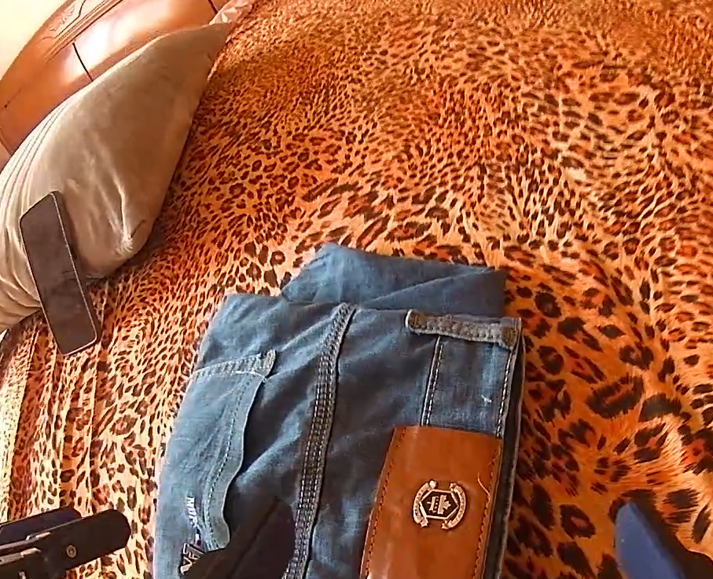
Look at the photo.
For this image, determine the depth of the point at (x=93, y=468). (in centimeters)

Around 35.4 cm.

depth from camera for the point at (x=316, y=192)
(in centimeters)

41.9 cm or so.

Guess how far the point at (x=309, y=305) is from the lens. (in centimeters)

It's 27.8 cm away.

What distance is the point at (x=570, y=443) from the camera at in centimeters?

Close to 21.8 cm.

